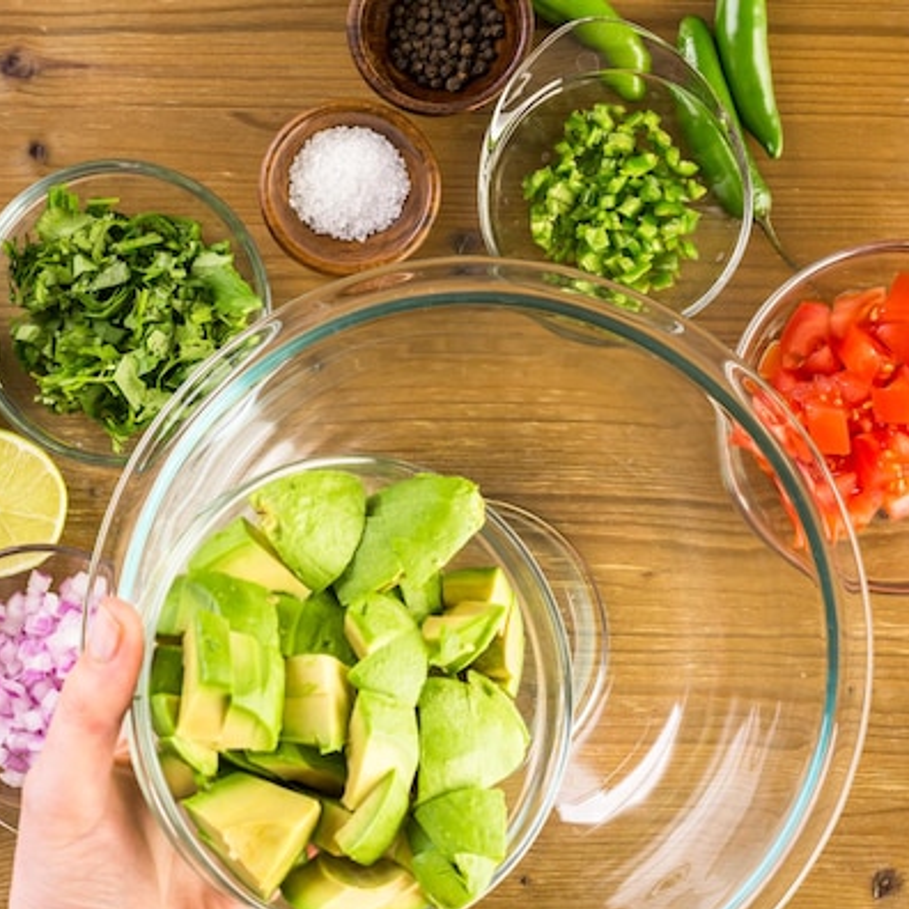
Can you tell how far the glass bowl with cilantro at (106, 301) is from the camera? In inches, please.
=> 27.3 inches
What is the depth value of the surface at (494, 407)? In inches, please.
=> 24.6 inches
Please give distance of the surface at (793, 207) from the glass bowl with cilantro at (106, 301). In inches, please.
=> 9.5 inches
